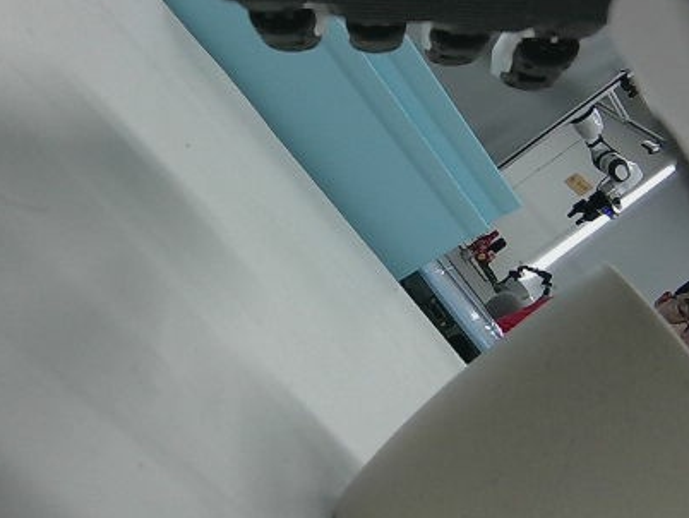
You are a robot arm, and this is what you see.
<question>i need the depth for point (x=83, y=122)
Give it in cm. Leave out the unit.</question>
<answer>26.2</answer>
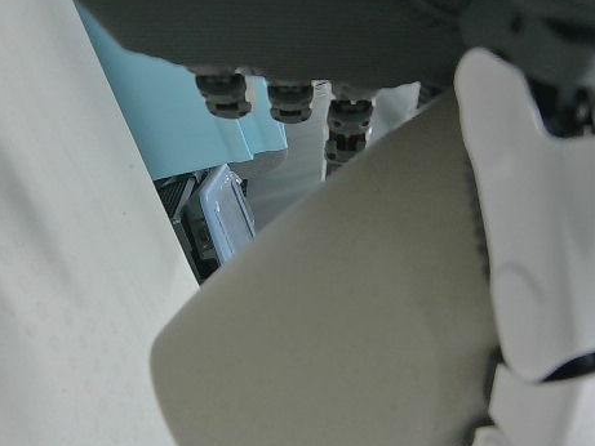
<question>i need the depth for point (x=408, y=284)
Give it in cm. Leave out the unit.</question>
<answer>10.4</answer>
